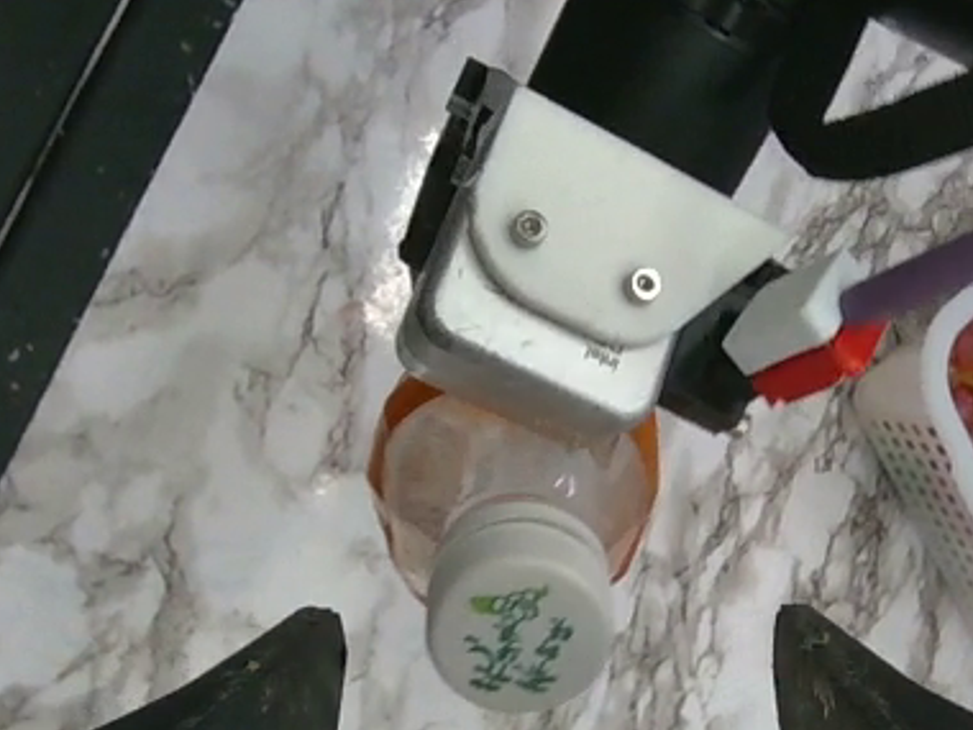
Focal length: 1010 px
Prompt: How far forward must the end effector still travel before its fingertips draw level with the white cap?
Response: 0.3 inches.

Prompt: Which side of the fingers is the white cap on, and how far over?
Response: Left: 0.2 inches.

